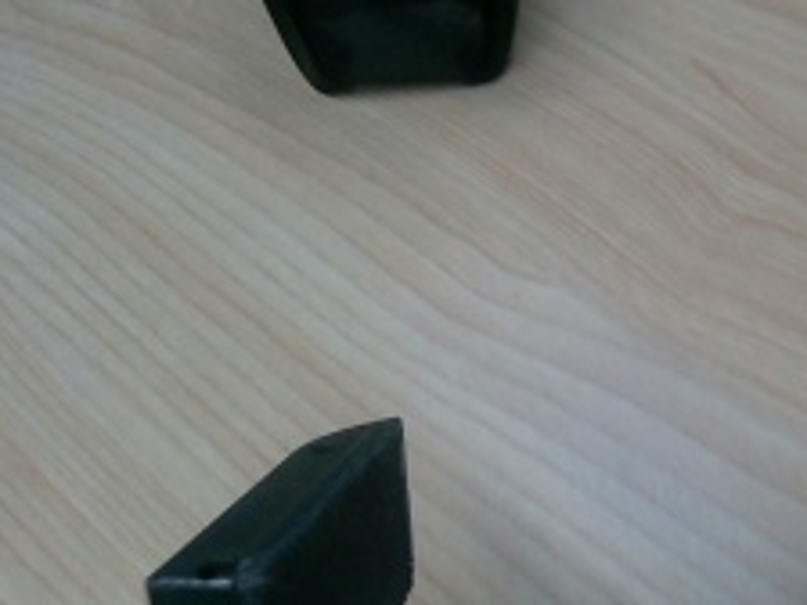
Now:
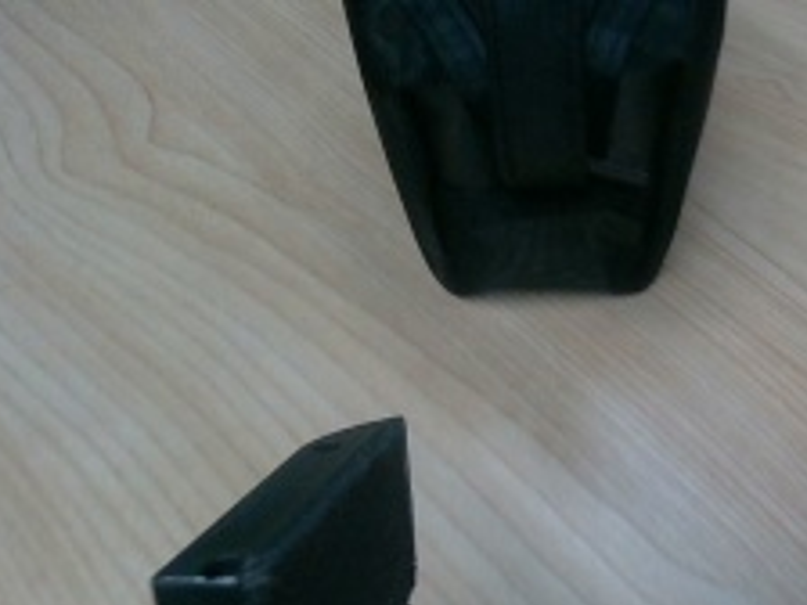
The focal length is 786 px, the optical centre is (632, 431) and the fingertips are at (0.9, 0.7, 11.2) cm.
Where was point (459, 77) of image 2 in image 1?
out of view
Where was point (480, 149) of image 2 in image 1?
out of view
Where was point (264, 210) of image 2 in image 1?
[154, 42]
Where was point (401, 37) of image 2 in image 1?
out of view
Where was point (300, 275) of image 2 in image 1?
[187, 89]
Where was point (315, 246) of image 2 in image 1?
[201, 68]
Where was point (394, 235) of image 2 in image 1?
[272, 55]
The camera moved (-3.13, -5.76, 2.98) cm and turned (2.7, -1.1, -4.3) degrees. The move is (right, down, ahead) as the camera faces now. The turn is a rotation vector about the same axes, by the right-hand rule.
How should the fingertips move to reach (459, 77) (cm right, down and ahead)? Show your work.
Same point in image 1: out of view, so can't triangulate
Depth ~ 15.6 cm
Right of the camera = (x - centre x) * depth / focal length = (459 - 632) * 15.6 / 786 = -3.4 cm
Down from the camera = (y - centre y) * depth / focal length = (77 - 431) * 15.6 / 786 = -7.0 cm
From the fingertips = (right, down, depth) - fingertips = (-3.4, -7.0, 15.6) - (0.9, 0.7, 11.2) = (-4.3, -7.7, 4.4) cm
Between the fingers? no
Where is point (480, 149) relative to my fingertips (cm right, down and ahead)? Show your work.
Same point in image 1: out of view, so can't triangulate
Depth ~ 16.7 cm
Right of the camera = (x - centre x) * depth / focal length = (480 - 632) * 16.7 / 786 = -3.2 cm
Down from the camera = (y - centre y) * depth / focal length = (149 - 431) * 16.7 / 786 = -6.0 cm
From the fingertips = (right, down, depth) - fingertips = (-3.2, -6.0, 16.7) - (0.9, 0.7, 11.2) = (-4.1, -6.7, 5.5) cm
Between the fingers? no
